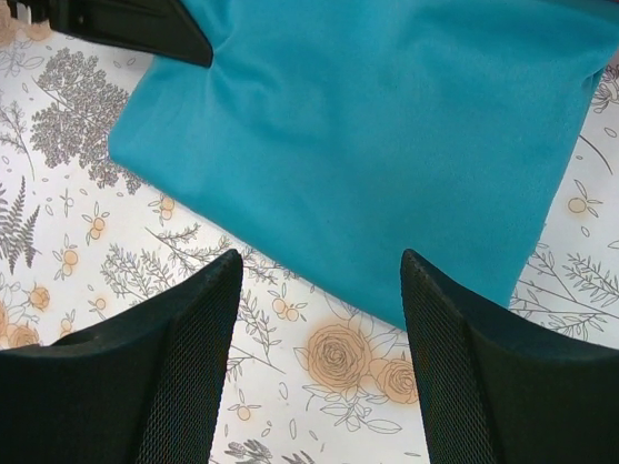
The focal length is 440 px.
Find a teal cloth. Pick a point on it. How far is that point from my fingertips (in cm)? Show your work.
Where the fingertips would meet: at (319, 258), depth ≈ 14.9 cm
Teal cloth: at (391, 102), depth ≈ 22.8 cm
Forward = object depth - fingertip depth = 22.8 - 14.9 = 7.9 cm
Right of the fingertips ≈ 3.7 cm
Down from the fingertips ≈ -7.1 cm
Total distance = sqrt(forward^2 + right^2 + down^2) = sqrt(7.9^2 + 3.7^2 + (-7.1)^2) = 11.2 cm
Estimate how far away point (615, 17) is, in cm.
18.6
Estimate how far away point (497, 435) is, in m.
0.066
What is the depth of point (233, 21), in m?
0.255
